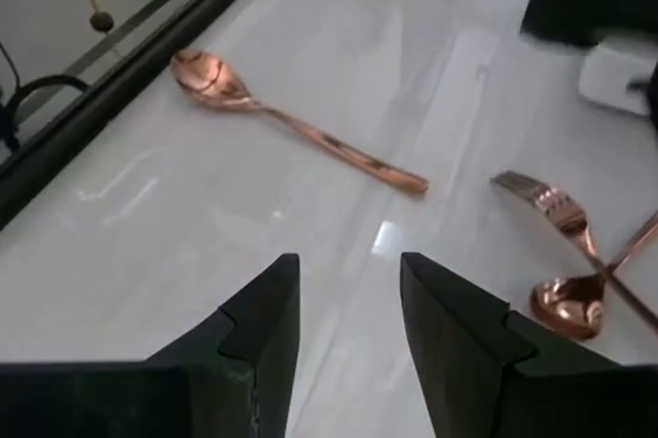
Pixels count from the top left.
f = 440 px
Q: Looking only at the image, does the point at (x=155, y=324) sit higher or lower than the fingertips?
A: Lower.
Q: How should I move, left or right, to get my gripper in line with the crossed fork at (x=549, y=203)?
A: Right.
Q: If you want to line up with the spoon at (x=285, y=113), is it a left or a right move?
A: Left.
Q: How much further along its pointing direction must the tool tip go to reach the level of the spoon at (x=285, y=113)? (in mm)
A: 231 mm.
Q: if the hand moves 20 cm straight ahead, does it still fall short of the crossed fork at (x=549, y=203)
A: No.
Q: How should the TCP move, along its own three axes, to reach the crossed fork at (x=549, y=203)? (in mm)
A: Right: 125 mm, down: 36 mm, forward: 145 mm.
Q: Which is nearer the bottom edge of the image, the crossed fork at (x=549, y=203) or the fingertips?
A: The fingertips.
